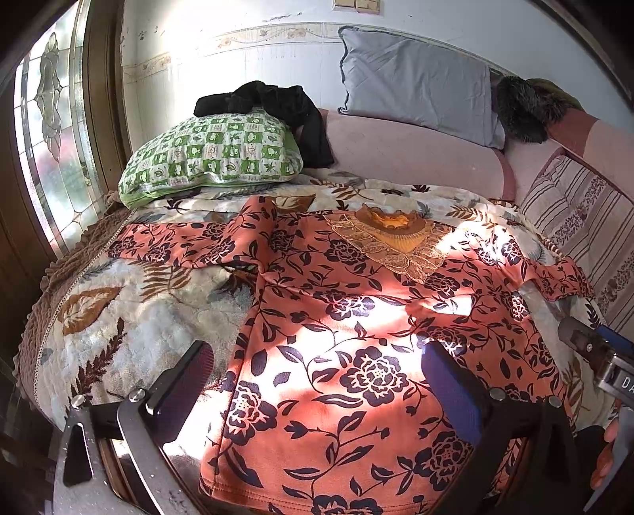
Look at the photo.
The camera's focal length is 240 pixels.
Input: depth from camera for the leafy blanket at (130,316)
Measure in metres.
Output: The leafy blanket at (130,316) sits about 0.282 m away.
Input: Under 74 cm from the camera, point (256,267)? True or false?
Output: true
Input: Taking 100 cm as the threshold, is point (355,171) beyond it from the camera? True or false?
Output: false
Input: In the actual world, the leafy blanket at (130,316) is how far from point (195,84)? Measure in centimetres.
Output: 99.8 cm
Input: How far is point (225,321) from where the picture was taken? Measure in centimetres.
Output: Roughly 29.6 cm.
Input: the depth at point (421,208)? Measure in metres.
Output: About 0.583 m.
